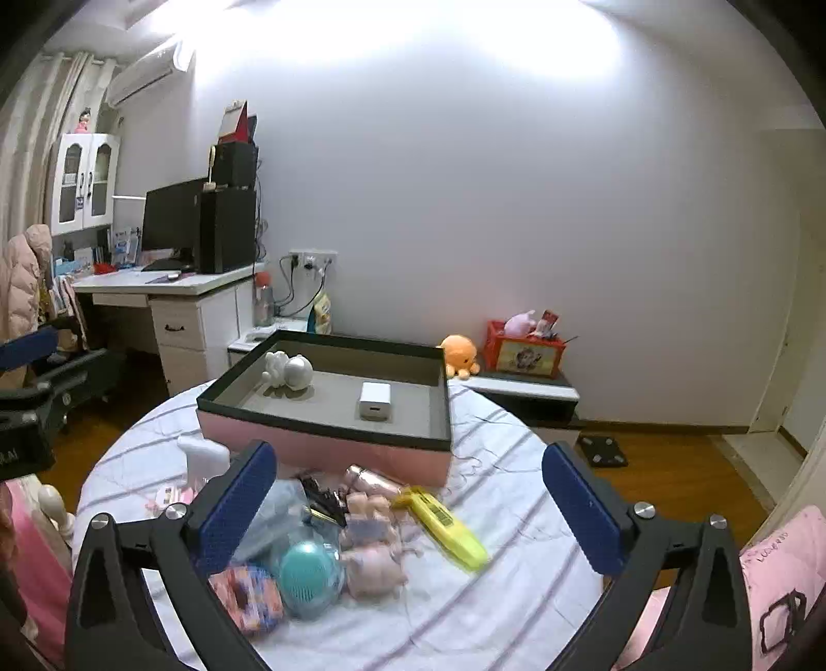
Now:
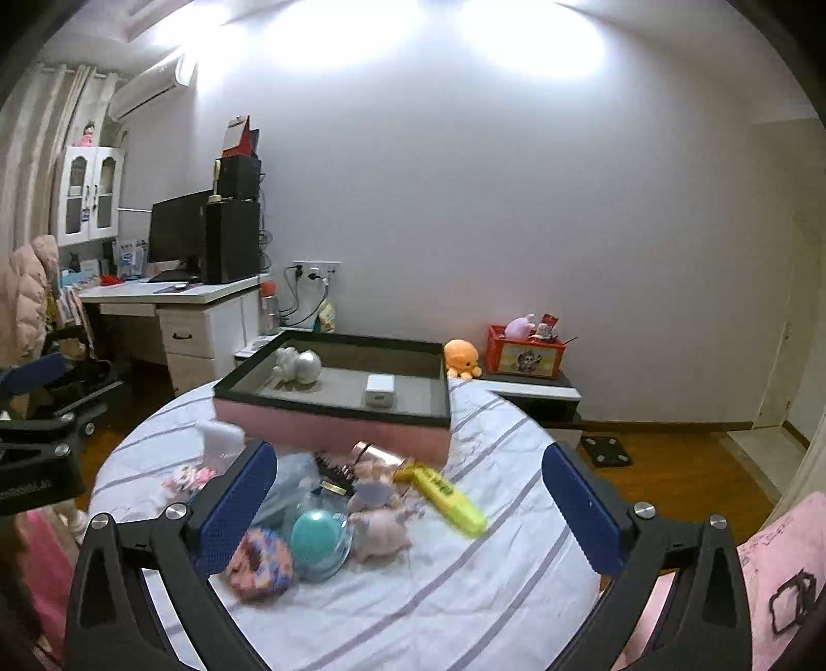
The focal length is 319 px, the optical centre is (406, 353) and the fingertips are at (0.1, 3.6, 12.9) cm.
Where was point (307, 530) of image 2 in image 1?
[297, 566]
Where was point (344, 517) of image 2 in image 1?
[336, 550]
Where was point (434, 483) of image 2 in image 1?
[433, 510]
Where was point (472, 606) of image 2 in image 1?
[469, 645]
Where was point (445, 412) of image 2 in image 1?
[445, 428]
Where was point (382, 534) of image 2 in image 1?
[377, 573]
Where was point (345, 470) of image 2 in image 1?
[337, 496]
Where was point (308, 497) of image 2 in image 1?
[299, 527]
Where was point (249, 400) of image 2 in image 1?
[234, 414]
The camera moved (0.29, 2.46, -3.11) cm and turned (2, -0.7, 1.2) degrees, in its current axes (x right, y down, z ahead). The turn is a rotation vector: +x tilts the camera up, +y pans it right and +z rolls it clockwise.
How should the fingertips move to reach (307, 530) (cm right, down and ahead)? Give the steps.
In image 1: (297, 566)
Lens distortion: too large to triangulate
Estimated depth ~ 20.1 cm
Right of the camera ~ -7.3 cm
Down from the camera ~ 13.1 cm
Offset = (right, down, depth) - fingertips = (-7.3, 13.1, 20.1) - (0.1, 3.6, 12.9) = (-7.4, 9.5, 7.2) cm
If I closed now, would that point be between the fingertips? no
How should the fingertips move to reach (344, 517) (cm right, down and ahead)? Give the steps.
In image 1: (336, 550)
Lens distortion: too large to triangulate
Estimated depth ~ 22.8 cm
Right of the camera ~ -5.0 cm
Down from the camera ~ 13.2 cm
Offset = (right, down, depth) - fingertips = (-5.0, 13.2, 22.8) - (0.1, 3.6, 12.9) = (-5.1, 9.6, 9.9) cm
If I closed now, would that point be between the fingertips? no
